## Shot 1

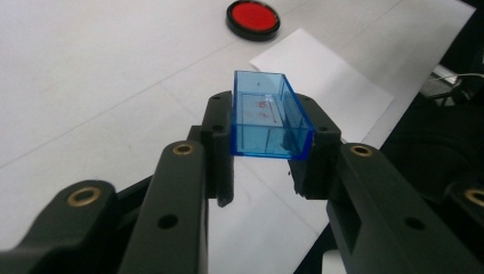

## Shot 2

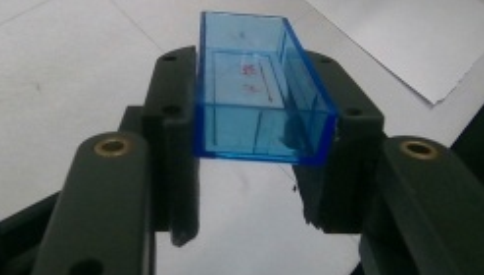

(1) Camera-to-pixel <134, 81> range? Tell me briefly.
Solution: It's roughly 206 mm from the lens.
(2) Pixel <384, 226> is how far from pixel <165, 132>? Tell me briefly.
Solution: Around 48 mm, point to point.
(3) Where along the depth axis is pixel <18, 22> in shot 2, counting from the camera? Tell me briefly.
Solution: 205 mm, roughly.
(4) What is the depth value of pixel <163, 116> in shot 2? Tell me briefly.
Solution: The depth is 86 mm.
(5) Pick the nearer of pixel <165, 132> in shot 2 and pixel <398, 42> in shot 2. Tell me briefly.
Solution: Closer: pixel <165, 132> in shot 2
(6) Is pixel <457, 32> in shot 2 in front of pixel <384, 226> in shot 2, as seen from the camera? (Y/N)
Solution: N
